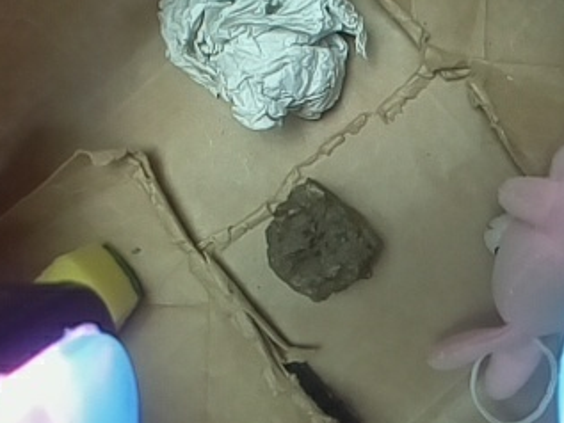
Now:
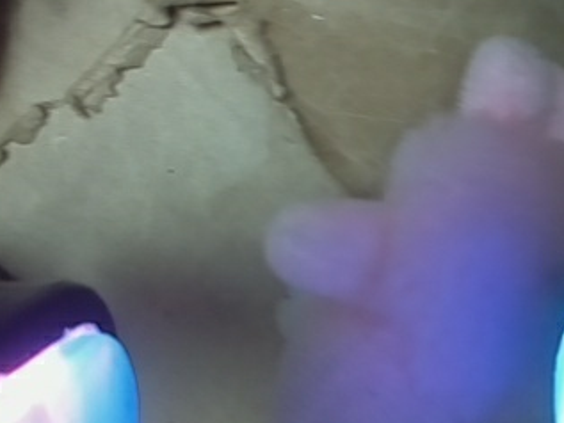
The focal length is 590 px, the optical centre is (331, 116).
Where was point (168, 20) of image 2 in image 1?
[432, 74]
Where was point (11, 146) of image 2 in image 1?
[346, 135]
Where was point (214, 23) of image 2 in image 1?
[456, 78]
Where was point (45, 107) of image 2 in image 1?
[366, 115]
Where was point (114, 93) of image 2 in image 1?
[401, 111]
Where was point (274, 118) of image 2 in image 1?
[485, 131]
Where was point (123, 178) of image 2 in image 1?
[404, 156]
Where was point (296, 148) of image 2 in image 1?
[495, 146]
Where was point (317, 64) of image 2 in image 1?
[508, 102]
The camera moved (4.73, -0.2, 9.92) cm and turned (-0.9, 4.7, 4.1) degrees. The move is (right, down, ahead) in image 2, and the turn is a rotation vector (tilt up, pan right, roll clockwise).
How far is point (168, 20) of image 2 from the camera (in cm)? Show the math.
Same point in image 1: (432, 74)
Lens distortion: small
Without the rotation = (432, 74) rotated by (0.9, -4.7, -4.1) degrees = (379, 60)
Disparity in x = 379 - 168 = 211 px
Pixels from centre = 379 - 331 = 48 px
Depth = (focal length · move right - pixels from centre · move ahead) / disparity = (590 · 4.73 - 48 · 9.92) / 211 = (2790.7 - 476.16) / 211 = 2314.54 / 211 = 11.0 cm
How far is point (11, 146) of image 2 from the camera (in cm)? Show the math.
Same point in image 1: (346, 135)
Lens distortion: too large to triangulate
Depth by eye ≈ 10.6 cm
